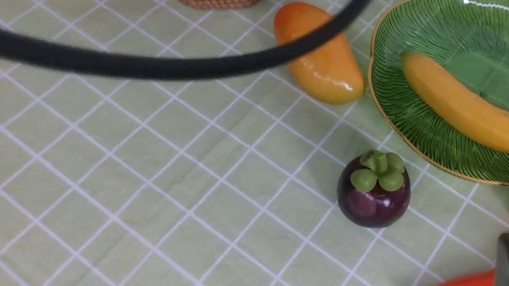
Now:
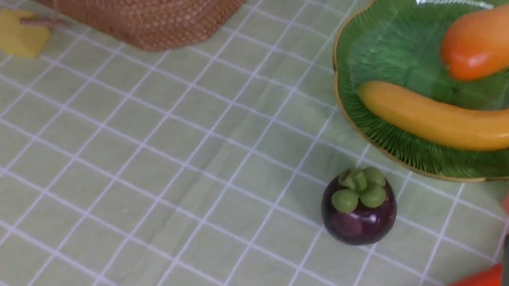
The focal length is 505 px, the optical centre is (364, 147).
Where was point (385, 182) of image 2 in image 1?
[404, 169]
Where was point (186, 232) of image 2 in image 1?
[204, 187]
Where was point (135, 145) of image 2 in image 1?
[167, 96]
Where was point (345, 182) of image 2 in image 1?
[366, 162]
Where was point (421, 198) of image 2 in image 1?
[433, 193]
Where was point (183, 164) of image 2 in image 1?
[210, 122]
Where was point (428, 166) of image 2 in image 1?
[446, 162]
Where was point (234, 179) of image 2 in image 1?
[257, 145]
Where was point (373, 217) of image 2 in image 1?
[387, 201]
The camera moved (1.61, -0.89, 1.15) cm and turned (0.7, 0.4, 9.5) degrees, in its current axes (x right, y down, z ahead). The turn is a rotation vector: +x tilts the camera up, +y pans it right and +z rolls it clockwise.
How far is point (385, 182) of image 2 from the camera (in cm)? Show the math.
Same point in image 1: (404, 169)
Lens distortion: small
Without the rotation = (404, 169) rotated by (-0.7, -0.4, -9.5) degrees = (404, 169)
Shift in x = 404 - 385 = 19 px
Pixels from centre = 404 - 364 = 40 px
Depth = (focal length · move right - pixels from centre · move ahead) / shift = (505 · 1.61 - 40 · 1.15) / 19 = (813.05 - 46) / 19 = 767.05 / 19 = 40.4 cm
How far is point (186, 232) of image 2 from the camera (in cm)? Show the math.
Same point in image 1: (204, 187)
Lens distortion: small
Without the rotation = (204, 187) rotated by (-0.7, -0.4, -9.5) degrees = (209, 220)
Shift in x = 209 - 186 = 23 px
Pixels from centre = 209 - 364 = -155 px
Depth = (focal length · move right - pixels from centre · move ahead) / shift = (505 · 1.61 - (-155) · 1.15) / 23 = (813.05 - (-178.25)) / 23 = 991.3 / 23 = 43.1 cm
